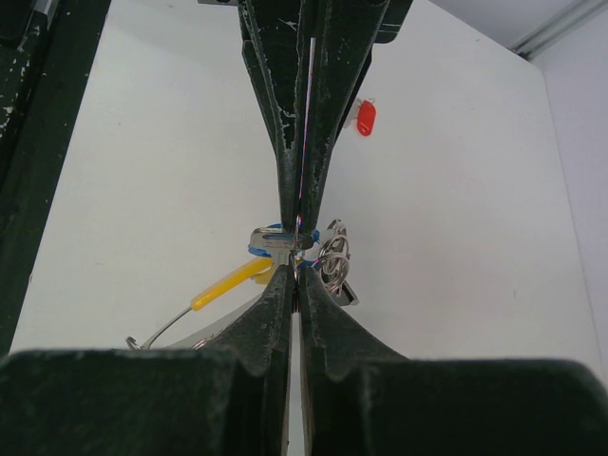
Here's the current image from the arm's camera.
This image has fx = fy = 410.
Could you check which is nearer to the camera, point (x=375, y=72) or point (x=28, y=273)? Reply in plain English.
Should be point (x=28, y=273).
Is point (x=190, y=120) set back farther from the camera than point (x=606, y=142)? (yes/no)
no
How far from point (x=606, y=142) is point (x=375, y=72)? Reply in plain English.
Roughly 40.1cm.
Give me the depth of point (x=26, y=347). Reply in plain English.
The depth is 26.4cm.
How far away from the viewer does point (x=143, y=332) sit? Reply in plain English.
Depth: 29.8cm.
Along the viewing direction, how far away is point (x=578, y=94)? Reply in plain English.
It's about 68.7cm away.
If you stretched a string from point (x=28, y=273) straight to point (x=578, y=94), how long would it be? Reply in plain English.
Close to 81.2cm.
